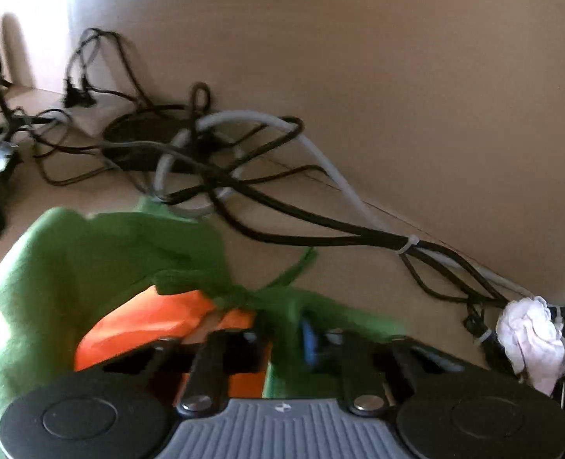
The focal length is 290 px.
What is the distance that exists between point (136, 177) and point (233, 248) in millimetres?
122

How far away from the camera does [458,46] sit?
131mm

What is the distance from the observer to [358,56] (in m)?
0.169

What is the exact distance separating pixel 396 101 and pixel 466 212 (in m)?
0.104

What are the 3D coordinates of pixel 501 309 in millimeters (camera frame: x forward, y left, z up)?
(167, -166, -56)

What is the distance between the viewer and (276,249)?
0.196 metres

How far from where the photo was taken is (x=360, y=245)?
0.202 metres

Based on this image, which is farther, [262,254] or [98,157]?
[98,157]

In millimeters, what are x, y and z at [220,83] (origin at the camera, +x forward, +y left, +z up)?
(226, 53, 128)

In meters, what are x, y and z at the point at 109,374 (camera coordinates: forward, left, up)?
(0.060, 0.046, -0.037)

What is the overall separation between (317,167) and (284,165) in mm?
32

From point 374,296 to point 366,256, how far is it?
0.031 metres

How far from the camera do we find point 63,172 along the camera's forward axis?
0.240 m

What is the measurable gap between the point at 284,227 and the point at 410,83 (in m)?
0.136

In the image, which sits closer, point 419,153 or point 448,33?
point 448,33

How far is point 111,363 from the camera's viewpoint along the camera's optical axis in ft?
0.216

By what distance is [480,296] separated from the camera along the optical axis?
0.169m

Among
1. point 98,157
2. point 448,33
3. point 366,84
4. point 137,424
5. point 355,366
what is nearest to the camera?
point 137,424

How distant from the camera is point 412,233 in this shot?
209mm

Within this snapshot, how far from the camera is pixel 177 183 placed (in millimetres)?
227

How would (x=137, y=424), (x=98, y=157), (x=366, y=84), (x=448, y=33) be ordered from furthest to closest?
1. (x=98, y=157)
2. (x=366, y=84)
3. (x=448, y=33)
4. (x=137, y=424)

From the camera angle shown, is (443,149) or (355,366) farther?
(443,149)

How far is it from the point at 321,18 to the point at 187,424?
22.3 cm
